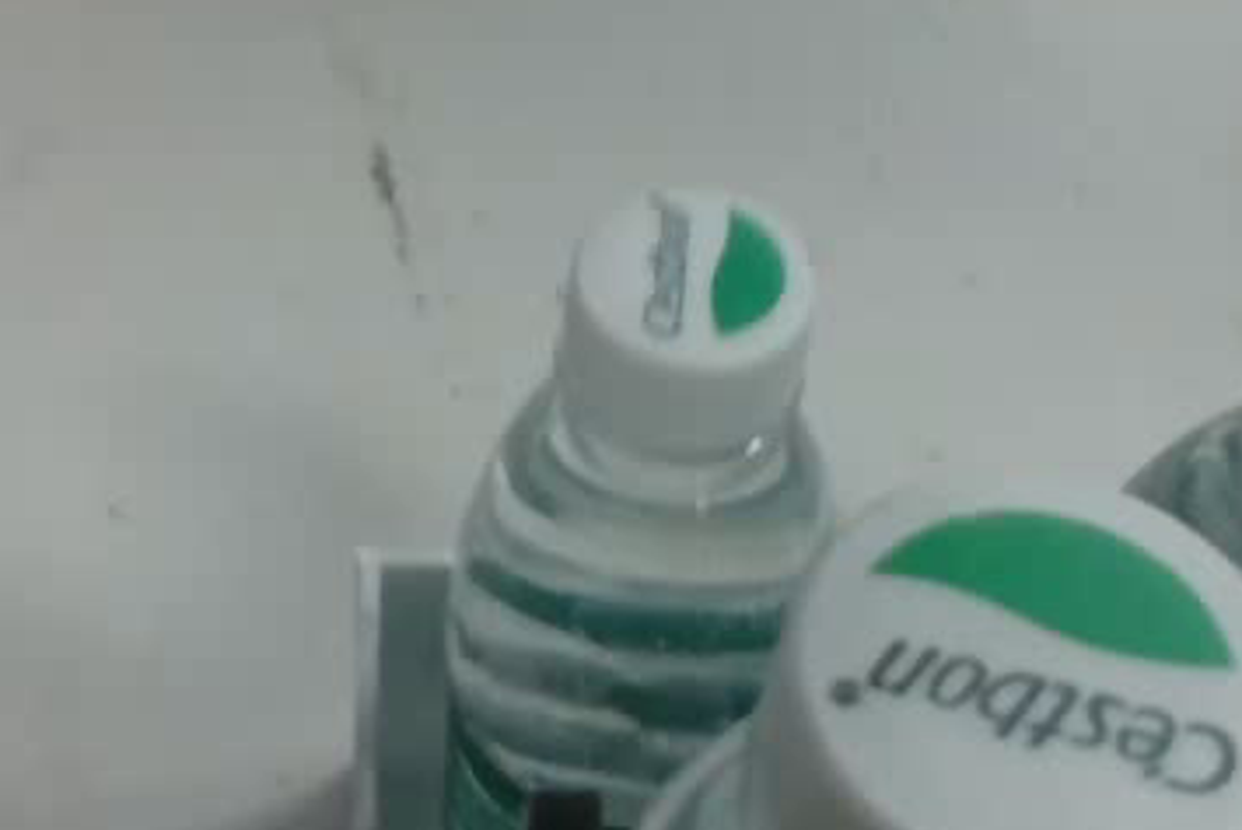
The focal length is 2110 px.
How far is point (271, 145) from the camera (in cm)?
56.0
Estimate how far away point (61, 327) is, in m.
0.52
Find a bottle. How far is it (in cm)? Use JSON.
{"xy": [645, 527], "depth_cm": 29.6}
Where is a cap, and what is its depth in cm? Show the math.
Position in the image: (683, 344)
Edges: (671, 452), (699, 194)
Size in the image = √((699 − 671)² + (452 − 194)²) = 260 px
Physical size ≈ 3.5 cm
Distance from the camera = focal length × physical size ÷ size in the image = 2110 × 3.5 ÷ 260 = 28.4 cm
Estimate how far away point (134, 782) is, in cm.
44.6
